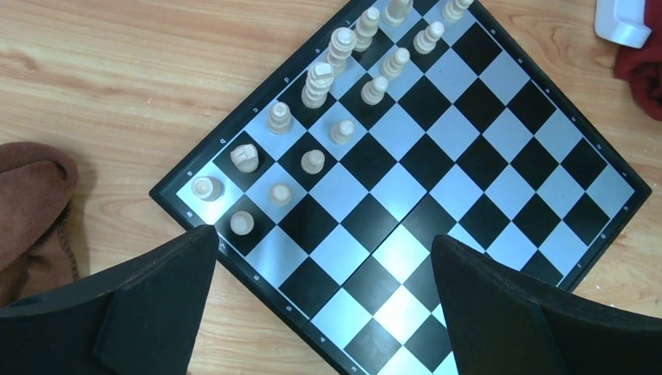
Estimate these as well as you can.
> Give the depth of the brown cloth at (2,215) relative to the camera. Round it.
Approx. 9 inches
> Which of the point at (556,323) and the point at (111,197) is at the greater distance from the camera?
The point at (111,197)
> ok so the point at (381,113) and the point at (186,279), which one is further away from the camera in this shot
The point at (381,113)
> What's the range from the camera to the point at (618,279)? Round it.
Approx. 13 inches
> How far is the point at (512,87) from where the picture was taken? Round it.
Approx. 12 inches
